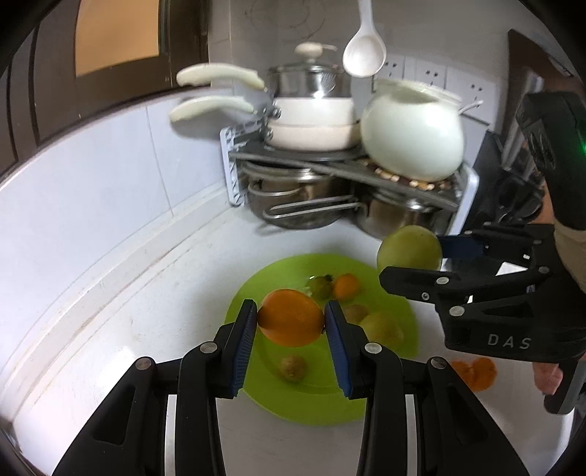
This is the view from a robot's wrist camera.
(1) The point at (288, 175) or the point at (324, 373): which one is farther away from the camera? Answer in a sentence.
Solution: Comparing the point at (288, 175) with the point at (324, 373), the object at greater depth is the point at (288, 175).
(2) Which one is deeper in the image, the point at (324, 104) or the point at (279, 200)? Answer in a sentence.
Solution: Between the point at (279, 200) and the point at (324, 104), the one lying at greater depth is the point at (279, 200).
(3) Which is at a greater distance from the camera, the point at (401, 367) or the point at (137, 102)? Answer in a sentence.
Solution: Measured from the camera, the farther of the point at (401, 367) and the point at (137, 102) is the point at (137, 102).
(4) If you stretched a string from the point at (264, 364) straight to the point at (324, 373), how long would it be? Answer in a sentence.
Solution: Measured point to point, the point at (264, 364) and the point at (324, 373) are 2.4 inches apart.
(5) How much distance separates the camera from the point at (264, 364)? Answer in a sentence.
Solution: The camera sees the point at (264, 364) at a depth of 8.1 inches.
(6) Please give distance of the point at (279, 200) from the point at (324, 104). Reply in plain English.
Solution: Straight-line distance, the point at (279, 200) to the point at (324, 104): 6.5 inches.
